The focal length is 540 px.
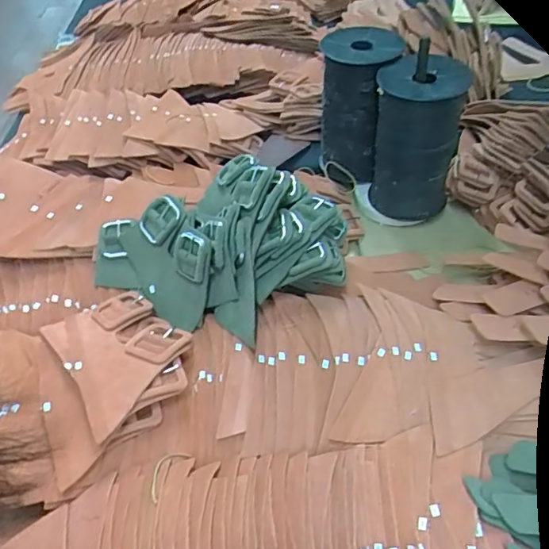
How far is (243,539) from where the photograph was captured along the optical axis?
0.381 meters

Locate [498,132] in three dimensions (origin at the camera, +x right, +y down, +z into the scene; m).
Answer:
(0.274, -0.173, 0.658)

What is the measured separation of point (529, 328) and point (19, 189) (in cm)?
59.2

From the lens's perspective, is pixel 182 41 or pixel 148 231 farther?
pixel 182 41

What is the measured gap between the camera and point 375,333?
0.503 m

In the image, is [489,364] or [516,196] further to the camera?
[516,196]

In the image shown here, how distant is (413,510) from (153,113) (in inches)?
24.64

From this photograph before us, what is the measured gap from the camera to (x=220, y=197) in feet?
1.907

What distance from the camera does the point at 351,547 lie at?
38.0 cm

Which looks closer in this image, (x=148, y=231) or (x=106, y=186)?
(x=148, y=231)

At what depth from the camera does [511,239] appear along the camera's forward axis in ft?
1.853

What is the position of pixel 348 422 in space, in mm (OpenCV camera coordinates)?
(63, 126, 458)

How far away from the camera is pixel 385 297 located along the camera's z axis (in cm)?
54.4

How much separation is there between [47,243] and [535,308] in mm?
511

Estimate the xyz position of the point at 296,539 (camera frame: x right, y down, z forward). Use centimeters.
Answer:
(1.5, 18.8, 38.2)

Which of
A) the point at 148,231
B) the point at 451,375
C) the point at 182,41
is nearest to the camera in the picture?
the point at 451,375

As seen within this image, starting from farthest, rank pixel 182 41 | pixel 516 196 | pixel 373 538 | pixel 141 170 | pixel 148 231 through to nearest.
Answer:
pixel 182 41, pixel 141 170, pixel 516 196, pixel 148 231, pixel 373 538

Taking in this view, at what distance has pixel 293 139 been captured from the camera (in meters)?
0.790

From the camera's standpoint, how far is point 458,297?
22.35 inches

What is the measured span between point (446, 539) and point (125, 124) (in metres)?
0.630

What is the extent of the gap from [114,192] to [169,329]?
0.263 meters

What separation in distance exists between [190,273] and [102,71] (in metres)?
0.538

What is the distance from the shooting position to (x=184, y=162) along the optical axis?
0.736 m
